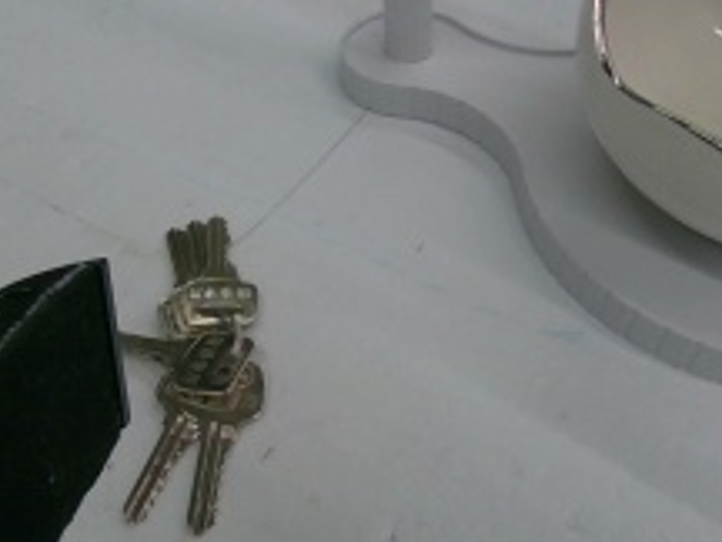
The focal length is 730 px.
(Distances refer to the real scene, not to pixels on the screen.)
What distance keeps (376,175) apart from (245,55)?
100 millimetres

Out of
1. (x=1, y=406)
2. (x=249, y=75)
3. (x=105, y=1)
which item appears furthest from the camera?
(x=105, y=1)

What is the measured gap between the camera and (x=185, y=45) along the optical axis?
0.336 meters

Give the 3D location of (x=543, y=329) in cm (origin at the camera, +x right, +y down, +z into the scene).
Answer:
(5.9, 1.9, 23.2)

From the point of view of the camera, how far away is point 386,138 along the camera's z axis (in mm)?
289

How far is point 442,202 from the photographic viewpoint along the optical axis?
266 millimetres

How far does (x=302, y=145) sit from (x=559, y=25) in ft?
0.450

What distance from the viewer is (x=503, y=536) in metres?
0.192

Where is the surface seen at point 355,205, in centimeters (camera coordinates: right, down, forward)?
(-0.2, -2.4, 26.6)

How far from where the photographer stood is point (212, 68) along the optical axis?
1.059 ft

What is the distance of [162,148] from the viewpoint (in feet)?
0.956

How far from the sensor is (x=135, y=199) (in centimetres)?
27.4

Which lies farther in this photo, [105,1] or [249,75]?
[105,1]

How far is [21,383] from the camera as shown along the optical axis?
0.073 meters

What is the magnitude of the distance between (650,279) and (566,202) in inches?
1.54

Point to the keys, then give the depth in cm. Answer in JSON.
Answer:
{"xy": [198, 359], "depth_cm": 22.1}

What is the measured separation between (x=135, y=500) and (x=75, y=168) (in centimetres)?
14.2

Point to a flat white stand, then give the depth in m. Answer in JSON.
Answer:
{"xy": [516, 172], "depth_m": 0.264}
